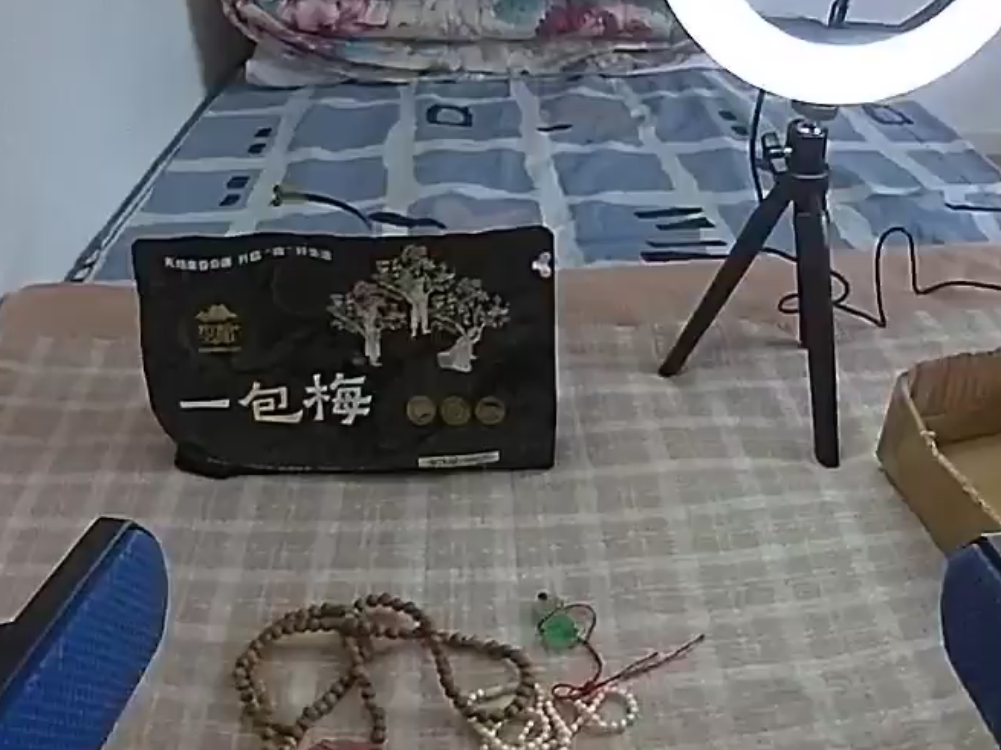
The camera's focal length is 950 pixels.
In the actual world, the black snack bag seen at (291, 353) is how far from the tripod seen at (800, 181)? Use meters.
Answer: 0.309 meters
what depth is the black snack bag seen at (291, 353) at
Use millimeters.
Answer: 513 millimeters
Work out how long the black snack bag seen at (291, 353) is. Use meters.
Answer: 0.235 meters
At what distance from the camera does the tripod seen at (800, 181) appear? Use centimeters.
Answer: 54.0 centimeters
